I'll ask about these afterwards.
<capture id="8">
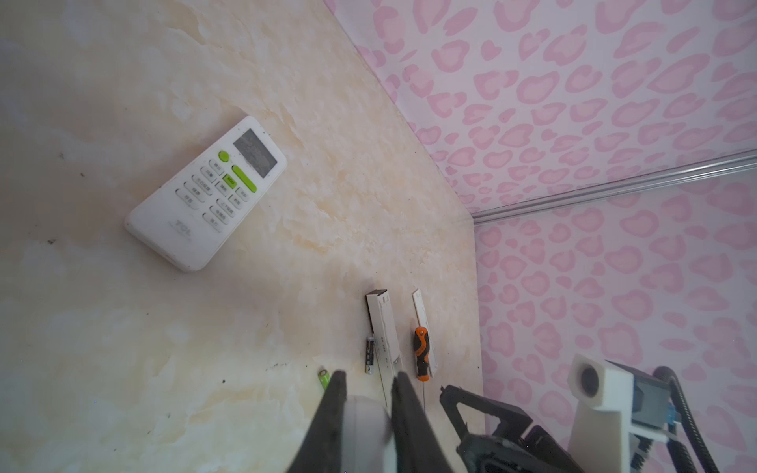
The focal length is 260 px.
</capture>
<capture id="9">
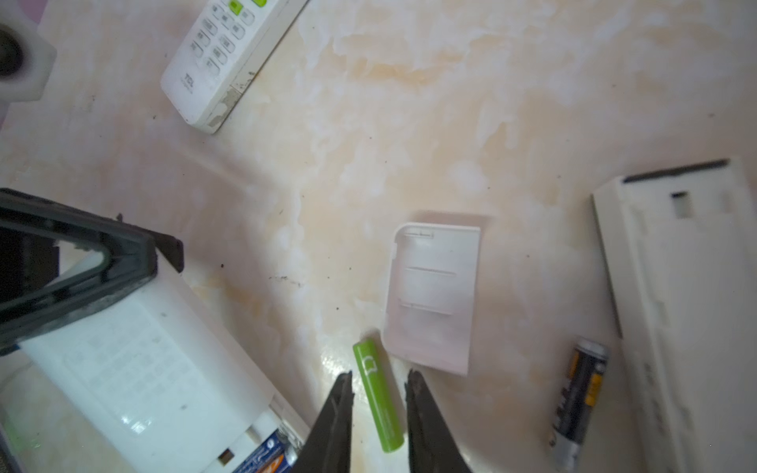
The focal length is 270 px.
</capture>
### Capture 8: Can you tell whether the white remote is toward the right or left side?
left

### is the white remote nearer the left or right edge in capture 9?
left

